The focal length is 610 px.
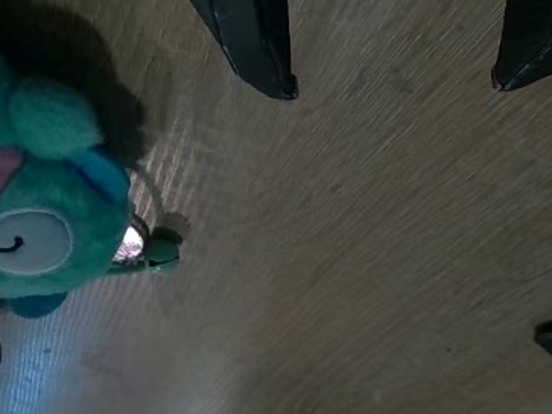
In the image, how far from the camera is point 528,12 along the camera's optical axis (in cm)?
9.6

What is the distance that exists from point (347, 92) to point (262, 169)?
43mm

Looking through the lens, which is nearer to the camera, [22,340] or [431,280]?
[431,280]

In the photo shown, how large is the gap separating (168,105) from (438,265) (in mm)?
116

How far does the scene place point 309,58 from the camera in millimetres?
153

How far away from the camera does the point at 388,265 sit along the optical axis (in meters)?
0.229

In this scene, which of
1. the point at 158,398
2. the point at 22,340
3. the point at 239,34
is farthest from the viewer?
the point at 158,398

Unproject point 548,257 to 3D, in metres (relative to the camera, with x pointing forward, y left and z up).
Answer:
(0.212, -0.098, -0.019)

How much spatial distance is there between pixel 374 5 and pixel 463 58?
27 millimetres

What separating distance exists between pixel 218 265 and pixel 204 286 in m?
0.020

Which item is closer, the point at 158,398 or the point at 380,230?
the point at 380,230

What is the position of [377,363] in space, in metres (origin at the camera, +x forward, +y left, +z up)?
(0.305, -0.051, -0.078)

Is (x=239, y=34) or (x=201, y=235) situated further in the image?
(x=201, y=235)

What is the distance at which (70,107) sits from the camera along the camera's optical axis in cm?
15.3

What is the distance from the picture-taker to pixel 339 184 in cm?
19.4

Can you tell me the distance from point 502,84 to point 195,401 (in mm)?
314

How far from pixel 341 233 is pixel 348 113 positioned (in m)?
0.060

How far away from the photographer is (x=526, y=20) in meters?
0.097

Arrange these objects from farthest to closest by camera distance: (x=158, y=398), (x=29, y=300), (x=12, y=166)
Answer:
(x=158, y=398) → (x=29, y=300) → (x=12, y=166)

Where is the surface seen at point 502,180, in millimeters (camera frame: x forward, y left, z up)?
(181, -69, 8)

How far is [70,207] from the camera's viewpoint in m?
0.169

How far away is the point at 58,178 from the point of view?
164 millimetres

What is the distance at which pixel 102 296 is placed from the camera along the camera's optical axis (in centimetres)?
27.7
